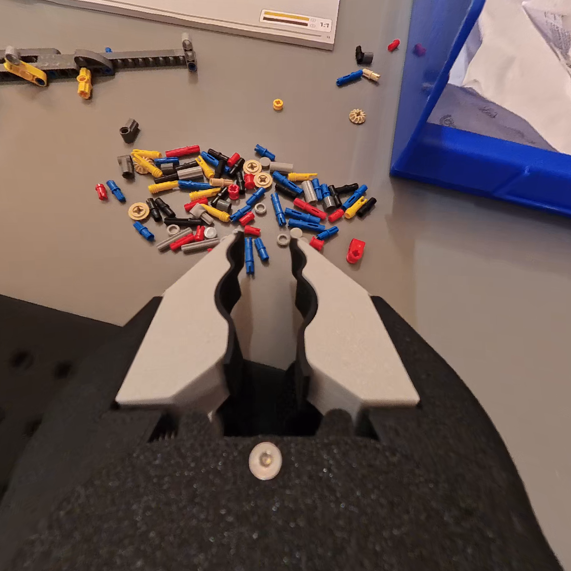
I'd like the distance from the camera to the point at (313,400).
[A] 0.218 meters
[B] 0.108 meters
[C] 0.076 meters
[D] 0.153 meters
C

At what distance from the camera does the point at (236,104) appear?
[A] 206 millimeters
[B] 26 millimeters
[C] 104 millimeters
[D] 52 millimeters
A

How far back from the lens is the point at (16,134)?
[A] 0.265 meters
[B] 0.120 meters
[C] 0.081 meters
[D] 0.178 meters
D

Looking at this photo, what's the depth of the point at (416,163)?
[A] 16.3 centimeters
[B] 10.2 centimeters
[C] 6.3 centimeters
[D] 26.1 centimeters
A

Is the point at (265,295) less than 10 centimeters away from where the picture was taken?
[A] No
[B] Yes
A

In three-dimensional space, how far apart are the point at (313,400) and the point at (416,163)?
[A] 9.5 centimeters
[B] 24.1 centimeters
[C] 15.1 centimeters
C

